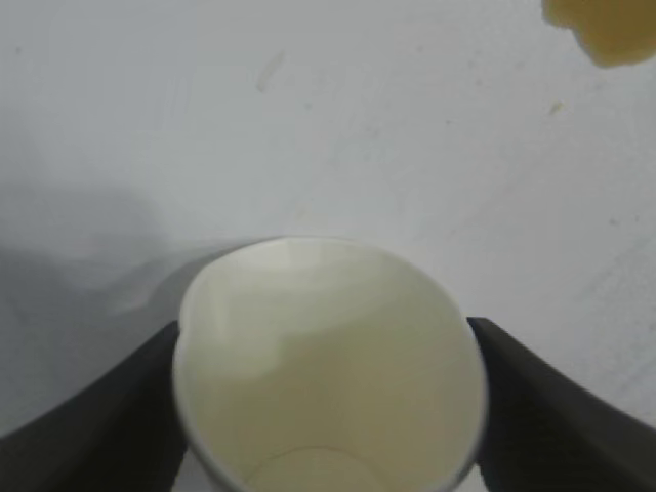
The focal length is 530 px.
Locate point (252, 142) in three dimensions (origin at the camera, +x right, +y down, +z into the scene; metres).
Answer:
(-0.024, -0.027, 0.156)

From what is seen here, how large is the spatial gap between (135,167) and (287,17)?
0.201ft

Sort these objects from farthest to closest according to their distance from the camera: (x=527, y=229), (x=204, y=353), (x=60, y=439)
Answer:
1. (x=527, y=229)
2. (x=204, y=353)
3. (x=60, y=439)

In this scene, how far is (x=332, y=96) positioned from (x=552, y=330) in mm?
109

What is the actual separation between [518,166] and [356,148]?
50mm

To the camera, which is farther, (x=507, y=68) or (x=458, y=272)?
(x=458, y=272)

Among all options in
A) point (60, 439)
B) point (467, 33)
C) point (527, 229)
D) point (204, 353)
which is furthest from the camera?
point (527, 229)

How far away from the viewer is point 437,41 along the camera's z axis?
14.9 centimetres

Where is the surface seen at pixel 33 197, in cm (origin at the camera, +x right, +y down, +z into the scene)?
(-8.9, -1.1, 15.8)

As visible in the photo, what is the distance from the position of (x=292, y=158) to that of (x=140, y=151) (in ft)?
0.144

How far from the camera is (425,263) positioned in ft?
0.565

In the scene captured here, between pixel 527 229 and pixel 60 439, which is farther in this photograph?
pixel 527 229

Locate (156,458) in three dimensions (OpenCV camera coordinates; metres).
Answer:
(-0.032, 0.041, 0.096)

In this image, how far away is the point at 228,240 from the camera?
0.537 ft

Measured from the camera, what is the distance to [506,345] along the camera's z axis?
104mm

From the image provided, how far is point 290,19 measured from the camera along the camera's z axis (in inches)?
5.76

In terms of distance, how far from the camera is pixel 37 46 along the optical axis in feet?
0.482

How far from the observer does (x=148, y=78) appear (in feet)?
0.491

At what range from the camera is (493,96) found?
155mm

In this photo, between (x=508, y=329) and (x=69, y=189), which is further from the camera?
(x=508, y=329)

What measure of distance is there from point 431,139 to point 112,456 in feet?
0.389

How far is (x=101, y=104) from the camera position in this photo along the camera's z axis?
151 mm

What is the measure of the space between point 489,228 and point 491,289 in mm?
22
